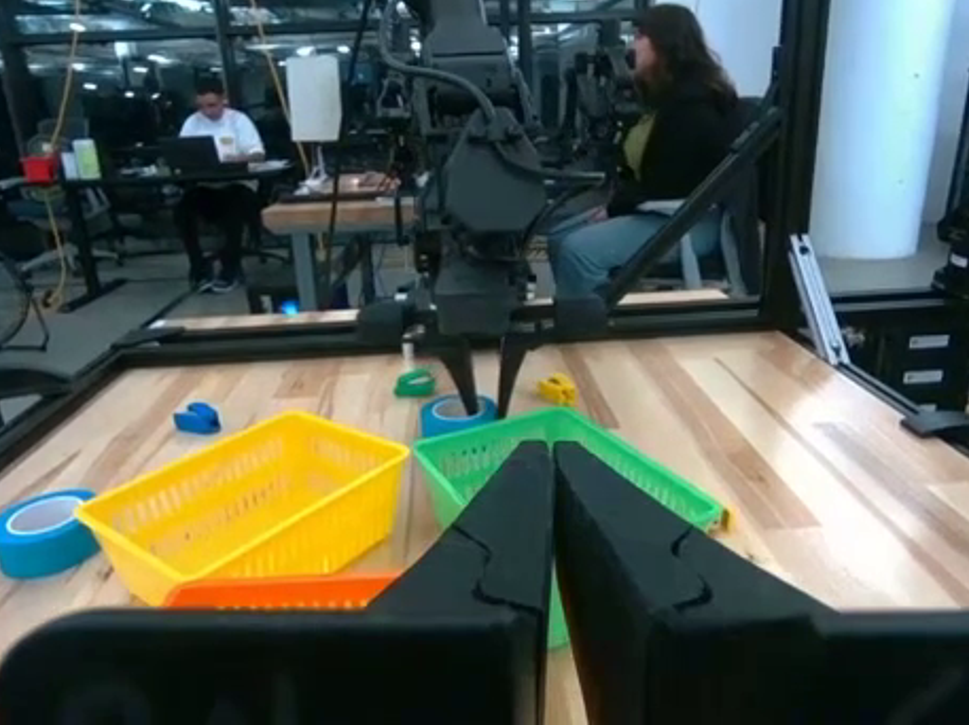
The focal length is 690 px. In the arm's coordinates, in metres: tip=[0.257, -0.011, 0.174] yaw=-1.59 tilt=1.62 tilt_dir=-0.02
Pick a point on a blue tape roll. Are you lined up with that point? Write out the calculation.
Blue tape roll: at (45, 543)
Going straight down, the gripper lands: below the image
Offset right in the image ≈ -0.280 m
Offset up in the image ≈ 0.247 m
Image right, in the arm's axes = (cos(yaw), sin(yaw)) = (cos(-1.59), sin(-1.59)) = (-0.019, -1.000)
Image up, in the arm's axes = (-sin(yaw), cos(yaw)) = (1.000, -0.019)
Move = offset right · image right + offset up · image up = -0.280 · (-0.019, -1.000) + 0.247 · (1.000, -0.019) = (0.252, 0.275) m
New position = tip + move = (0.257, -0.011) + (0.252, 0.275) = (0.509, 0.264) m
Distance to move = √(0.252² + 0.275²) = 0.373 m
Lined up (within 0.02 m)? 0.373 ≥ 0.02, so no
